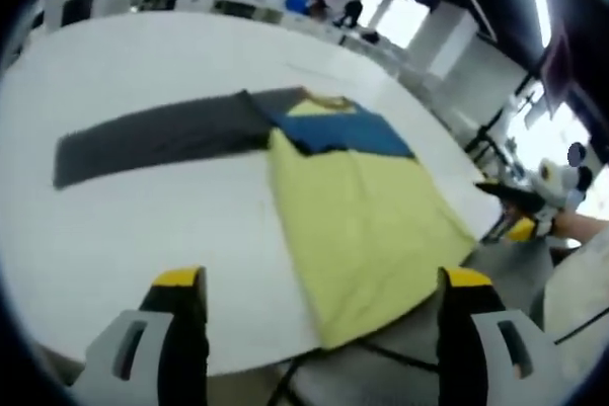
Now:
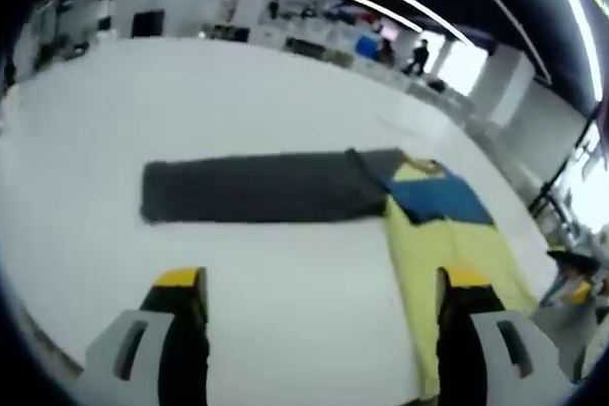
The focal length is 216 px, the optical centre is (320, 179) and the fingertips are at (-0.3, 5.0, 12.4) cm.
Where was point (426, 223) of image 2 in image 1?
[320, 154]
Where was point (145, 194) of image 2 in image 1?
[58, 164]
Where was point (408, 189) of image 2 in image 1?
[303, 123]
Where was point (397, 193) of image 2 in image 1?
[287, 127]
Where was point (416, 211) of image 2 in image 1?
[309, 142]
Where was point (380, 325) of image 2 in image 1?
[265, 261]
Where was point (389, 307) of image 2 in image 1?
[270, 238]
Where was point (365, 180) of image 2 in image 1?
[251, 116]
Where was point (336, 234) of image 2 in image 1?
[218, 168]
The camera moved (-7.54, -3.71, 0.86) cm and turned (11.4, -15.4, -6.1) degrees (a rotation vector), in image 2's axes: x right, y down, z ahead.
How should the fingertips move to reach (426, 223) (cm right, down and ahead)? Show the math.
In image 1: (320, 154)
Lens distortion: too large to triangulate
Estimated depth ≈ 29.7 cm
Right of the camera ≈ 16.1 cm
Down from the camera ≈ 6.7 cm
Offset = (right, down, depth) − fingertips = (16.1, 6.7, 29.7) − (-0.3, 5.0, 12.4) = (16.4, 1.7, 17.3) cm
Would closing now pinch that exact spot? no
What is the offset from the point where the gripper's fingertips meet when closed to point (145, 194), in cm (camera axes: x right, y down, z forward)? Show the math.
In image 1: (58, 164)
Lens distortion: too large to triangulate
Estimated depth ≈ 17.4 cm
Right of the camera ≈ -18.8 cm
Down from the camera ≈ 1.7 cm
Offset = (right, down, depth) − fingertips = (-18.8, 1.7, 17.4) − (-0.3, 5.0, 12.4) = (-18.5, -3.3, 5.0) cm
Would closing now pinch that exact spot? no
